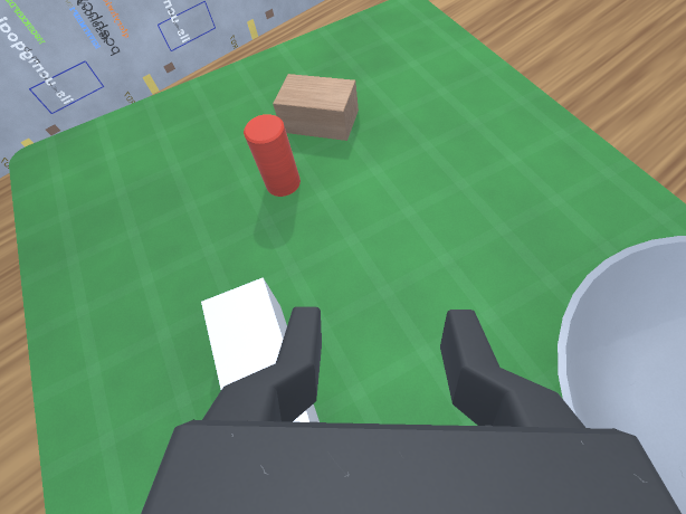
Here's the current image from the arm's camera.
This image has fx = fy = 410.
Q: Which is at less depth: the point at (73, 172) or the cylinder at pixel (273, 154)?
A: the cylinder at pixel (273, 154)
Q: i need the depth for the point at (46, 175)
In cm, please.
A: 28.1 cm
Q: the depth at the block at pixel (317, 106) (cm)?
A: 25.0 cm
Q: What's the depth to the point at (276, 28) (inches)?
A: 13.5 in
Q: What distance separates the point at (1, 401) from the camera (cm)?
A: 20.6 cm
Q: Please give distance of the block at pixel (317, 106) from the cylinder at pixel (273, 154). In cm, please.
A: 5.4 cm
